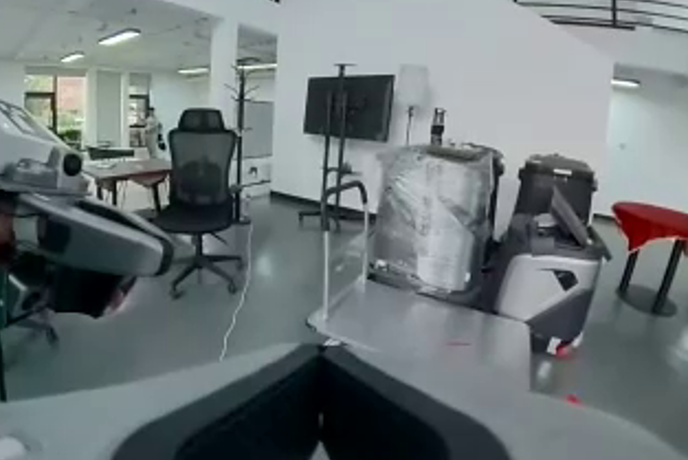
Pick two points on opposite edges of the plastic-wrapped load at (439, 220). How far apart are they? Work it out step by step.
Actual size ~ 68.2 cm
Edge pixels: (376, 215), (488, 224)
Size in pixels = sqrt((488 - 376)**2 + (224 - 215)**2) = 112 px
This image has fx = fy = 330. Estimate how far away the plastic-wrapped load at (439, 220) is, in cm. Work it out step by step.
Depth = focal length * actual size / size in pixels = 330 * 68.2 / 112 = 200.9 cm
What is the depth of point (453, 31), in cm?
310.3
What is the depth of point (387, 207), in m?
2.04
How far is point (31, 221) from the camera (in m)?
0.17
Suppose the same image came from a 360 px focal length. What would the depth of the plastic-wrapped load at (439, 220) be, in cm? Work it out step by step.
Depth = focal length * actual size / size in pixels = 360 * 68.2 / 112 = 219.2 cm
